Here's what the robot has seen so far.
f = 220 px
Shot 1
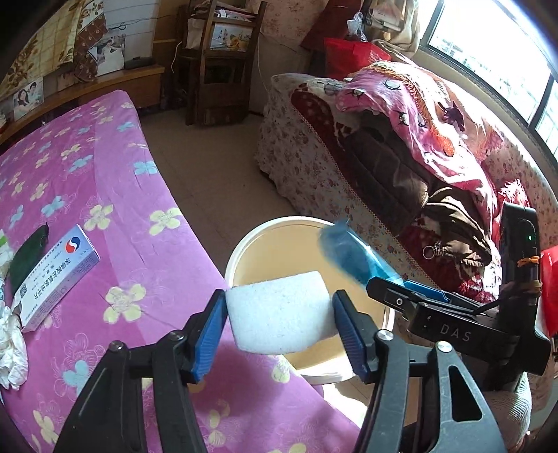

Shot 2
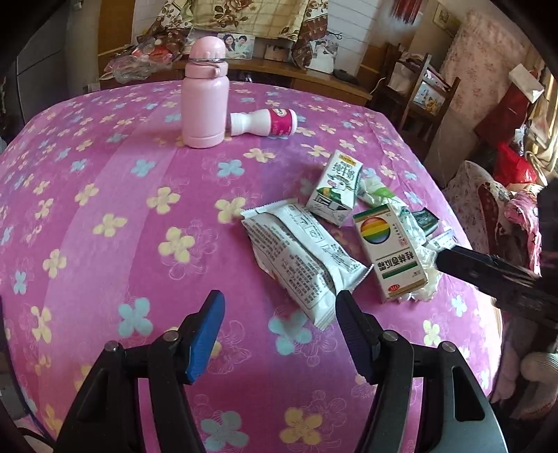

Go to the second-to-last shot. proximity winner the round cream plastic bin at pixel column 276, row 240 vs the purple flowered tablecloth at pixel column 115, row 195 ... The purple flowered tablecloth
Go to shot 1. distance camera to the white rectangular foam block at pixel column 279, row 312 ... 11 centimeters
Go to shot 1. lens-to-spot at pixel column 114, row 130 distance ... 26 centimeters
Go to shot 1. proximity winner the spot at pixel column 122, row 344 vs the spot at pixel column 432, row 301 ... The spot at pixel column 122, row 344
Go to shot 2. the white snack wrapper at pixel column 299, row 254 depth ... 18 centimeters
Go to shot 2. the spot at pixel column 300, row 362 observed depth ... 15 centimeters
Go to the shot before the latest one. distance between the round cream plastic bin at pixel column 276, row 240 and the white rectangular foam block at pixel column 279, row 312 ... 26 centimeters
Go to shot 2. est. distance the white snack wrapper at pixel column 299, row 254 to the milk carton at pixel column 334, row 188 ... 9 centimeters
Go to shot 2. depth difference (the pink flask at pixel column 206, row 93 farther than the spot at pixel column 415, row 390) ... 7 centimeters
